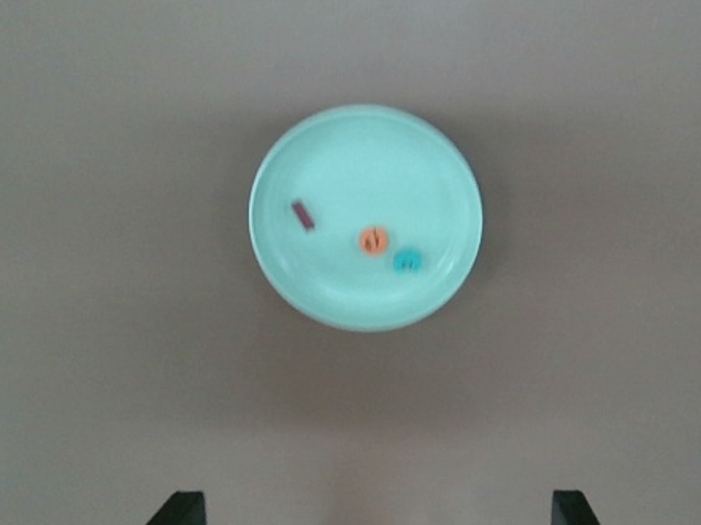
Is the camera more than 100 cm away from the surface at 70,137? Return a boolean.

False

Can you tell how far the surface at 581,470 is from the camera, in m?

0.64 m or so.

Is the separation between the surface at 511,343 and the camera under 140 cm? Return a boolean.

True

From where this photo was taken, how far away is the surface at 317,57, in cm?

The camera is 50 cm from the surface at 317,57.

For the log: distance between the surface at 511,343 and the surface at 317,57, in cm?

Looks like 31 cm.

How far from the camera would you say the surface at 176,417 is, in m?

Somewhere near 0.64 m.

